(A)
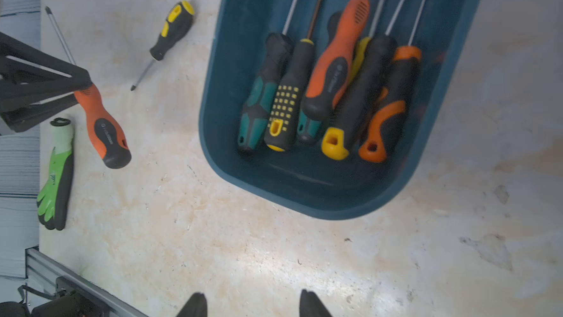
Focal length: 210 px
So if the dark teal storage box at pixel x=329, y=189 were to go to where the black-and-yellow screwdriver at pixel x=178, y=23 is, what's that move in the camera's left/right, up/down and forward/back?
6.3 inches to the left; 7.3 inches up; 2.9 inches forward

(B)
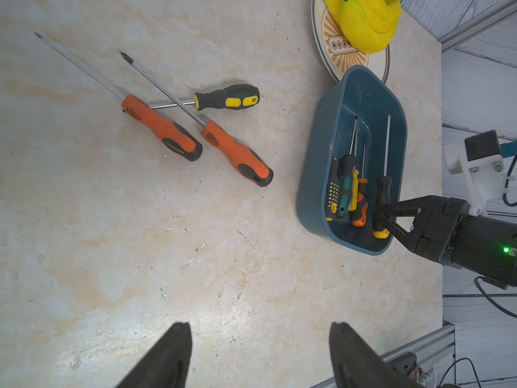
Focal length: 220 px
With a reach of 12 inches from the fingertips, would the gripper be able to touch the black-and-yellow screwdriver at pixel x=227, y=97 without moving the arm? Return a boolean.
true

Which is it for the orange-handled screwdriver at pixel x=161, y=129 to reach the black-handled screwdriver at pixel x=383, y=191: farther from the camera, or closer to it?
farther

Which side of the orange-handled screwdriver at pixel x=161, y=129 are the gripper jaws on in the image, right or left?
right

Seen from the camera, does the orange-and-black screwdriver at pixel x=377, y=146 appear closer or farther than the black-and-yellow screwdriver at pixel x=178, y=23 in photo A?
closer

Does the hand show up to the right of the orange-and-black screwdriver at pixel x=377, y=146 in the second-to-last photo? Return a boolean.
false

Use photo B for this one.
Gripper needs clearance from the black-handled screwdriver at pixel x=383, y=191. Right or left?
left

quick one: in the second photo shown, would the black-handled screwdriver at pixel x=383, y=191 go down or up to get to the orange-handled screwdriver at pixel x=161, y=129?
up

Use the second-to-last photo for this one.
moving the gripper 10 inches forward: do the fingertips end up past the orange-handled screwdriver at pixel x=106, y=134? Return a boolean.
true

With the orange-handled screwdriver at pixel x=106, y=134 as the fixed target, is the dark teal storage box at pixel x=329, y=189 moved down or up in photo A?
up

